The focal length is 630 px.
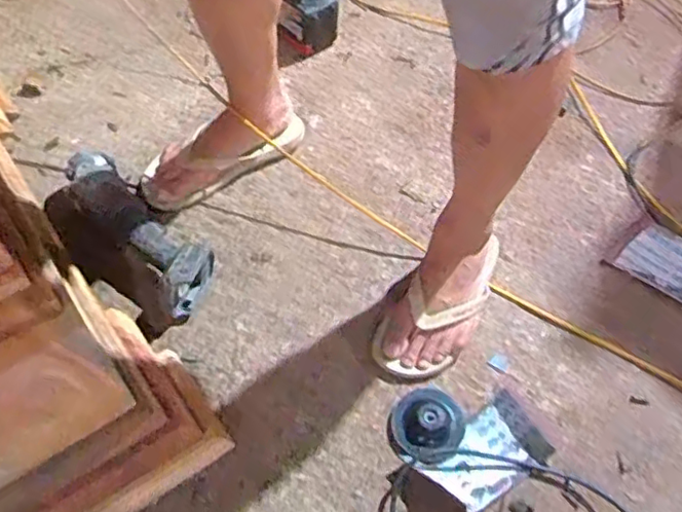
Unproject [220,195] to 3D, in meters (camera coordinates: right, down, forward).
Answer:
(-0.178, -0.089, 0.929)

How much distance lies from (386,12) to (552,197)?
0.489 meters

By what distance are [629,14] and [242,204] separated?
0.828 metres

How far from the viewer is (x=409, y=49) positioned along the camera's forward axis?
44.24 inches

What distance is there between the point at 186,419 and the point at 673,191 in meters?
0.791

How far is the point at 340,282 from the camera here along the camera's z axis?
86.4 centimetres

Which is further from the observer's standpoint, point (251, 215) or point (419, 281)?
point (251, 215)

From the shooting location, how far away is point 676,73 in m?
1.117

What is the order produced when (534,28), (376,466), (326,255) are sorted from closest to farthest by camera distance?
(534,28) < (376,466) < (326,255)

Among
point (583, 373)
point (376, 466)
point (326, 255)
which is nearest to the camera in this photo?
point (376, 466)

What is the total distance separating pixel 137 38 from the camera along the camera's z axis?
1.137m

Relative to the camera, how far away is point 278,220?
91.5 cm

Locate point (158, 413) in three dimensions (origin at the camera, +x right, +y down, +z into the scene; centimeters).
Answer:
(-19.2, 16.6, 66.3)

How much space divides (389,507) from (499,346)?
0.253 m

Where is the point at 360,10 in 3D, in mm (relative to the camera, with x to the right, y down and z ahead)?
(35, -455, 1166)

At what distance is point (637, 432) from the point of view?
745mm

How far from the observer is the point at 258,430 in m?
0.735

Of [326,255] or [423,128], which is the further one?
[423,128]

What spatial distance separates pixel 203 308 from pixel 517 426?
419 millimetres

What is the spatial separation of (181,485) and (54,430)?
16.3cm

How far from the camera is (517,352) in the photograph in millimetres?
812

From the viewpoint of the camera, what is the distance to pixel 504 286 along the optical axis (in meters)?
0.869

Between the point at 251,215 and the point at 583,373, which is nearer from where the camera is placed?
the point at 583,373
